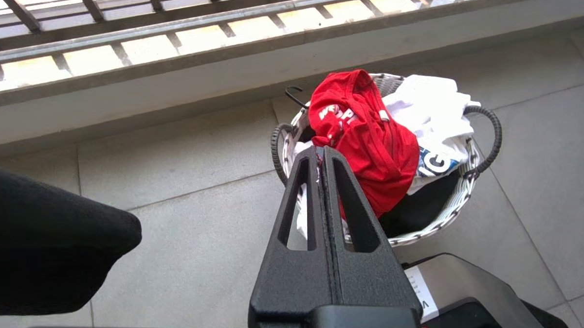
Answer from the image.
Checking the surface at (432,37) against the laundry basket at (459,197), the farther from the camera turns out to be the surface at (432,37).
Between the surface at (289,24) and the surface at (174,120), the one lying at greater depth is the surface at (174,120).
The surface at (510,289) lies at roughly 24.4 in from the camera.
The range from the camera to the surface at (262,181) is 35.8 in.
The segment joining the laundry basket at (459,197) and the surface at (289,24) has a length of 21.5 in.
